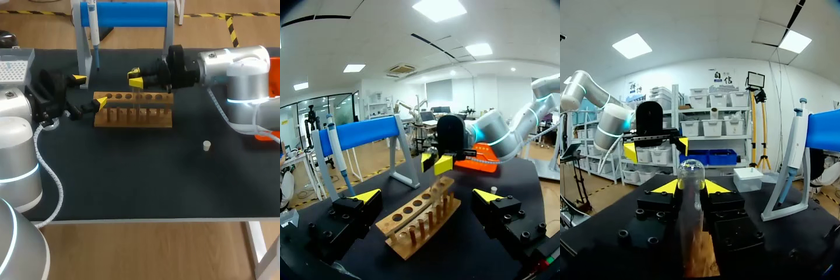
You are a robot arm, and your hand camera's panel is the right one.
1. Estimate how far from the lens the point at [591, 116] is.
around 2.22 m
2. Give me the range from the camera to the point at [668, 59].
around 2.22 m
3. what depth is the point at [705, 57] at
around 2.25 m
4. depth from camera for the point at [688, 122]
around 1.84 m
